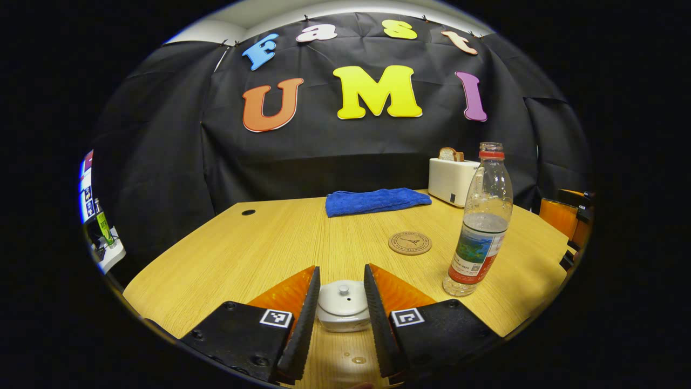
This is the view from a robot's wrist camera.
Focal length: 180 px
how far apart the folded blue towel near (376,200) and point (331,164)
9.5 inches

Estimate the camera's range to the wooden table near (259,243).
13.5 inches

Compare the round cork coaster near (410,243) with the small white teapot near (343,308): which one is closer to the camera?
The small white teapot

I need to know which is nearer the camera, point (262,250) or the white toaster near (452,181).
Point (262,250)

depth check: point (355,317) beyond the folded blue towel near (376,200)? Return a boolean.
False

